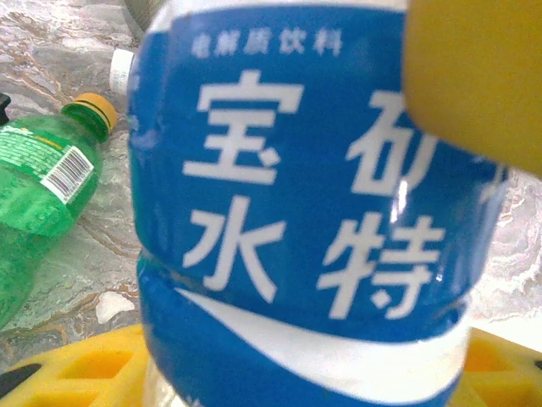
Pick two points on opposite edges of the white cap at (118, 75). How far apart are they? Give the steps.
Real span ≈ 3.0 cm
Endpoints: (115, 92), (124, 50)
Span in the image = √((124 - 115)² + (92 - 50)²) = 43 px
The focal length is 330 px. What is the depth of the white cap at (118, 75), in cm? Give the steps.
Distance from the camera = focal length × real span / span in the image = 330 × 3.0 / 43 = 23.0 cm
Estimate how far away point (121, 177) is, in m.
0.244
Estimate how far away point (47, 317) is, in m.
0.192
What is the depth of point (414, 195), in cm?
4.8
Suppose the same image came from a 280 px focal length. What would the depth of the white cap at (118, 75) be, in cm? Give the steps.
Distance from the camera = focal length × real span / span in the image = 280 × 3.0 / 43 = 19.5 cm
